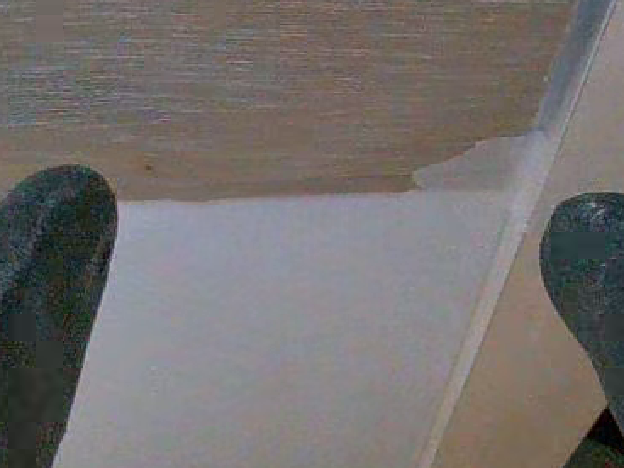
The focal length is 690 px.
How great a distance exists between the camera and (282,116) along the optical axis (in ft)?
0.75

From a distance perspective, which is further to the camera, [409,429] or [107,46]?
[409,429]

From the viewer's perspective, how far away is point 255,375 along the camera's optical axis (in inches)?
14.45

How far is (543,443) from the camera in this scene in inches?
17.04

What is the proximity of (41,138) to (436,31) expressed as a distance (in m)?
0.14

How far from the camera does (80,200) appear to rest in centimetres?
8.7

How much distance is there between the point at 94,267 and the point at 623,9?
0.18 m

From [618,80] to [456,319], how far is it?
0.15 metres

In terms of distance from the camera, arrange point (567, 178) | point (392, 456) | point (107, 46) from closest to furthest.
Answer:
point (107, 46) < point (567, 178) < point (392, 456)

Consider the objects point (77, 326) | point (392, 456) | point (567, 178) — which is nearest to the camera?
point (77, 326)

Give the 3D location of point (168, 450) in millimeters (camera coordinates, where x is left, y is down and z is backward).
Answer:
(88, 131, -428)

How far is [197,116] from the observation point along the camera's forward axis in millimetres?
225

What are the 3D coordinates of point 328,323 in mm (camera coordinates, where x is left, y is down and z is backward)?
(-7, 42, -335)

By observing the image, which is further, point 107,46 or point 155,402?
point 155,402

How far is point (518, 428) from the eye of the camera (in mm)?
418

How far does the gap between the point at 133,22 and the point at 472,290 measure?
0.20 metres

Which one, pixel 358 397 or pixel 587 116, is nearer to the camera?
pixel 587 116

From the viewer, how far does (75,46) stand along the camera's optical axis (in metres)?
0.20

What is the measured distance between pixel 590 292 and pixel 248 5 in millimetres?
134

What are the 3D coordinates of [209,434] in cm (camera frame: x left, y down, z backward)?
(6.2, 11.8, -41.6)

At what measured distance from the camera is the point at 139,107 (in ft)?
0.72

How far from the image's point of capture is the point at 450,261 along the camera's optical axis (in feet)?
1.00

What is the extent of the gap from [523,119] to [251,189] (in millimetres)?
101
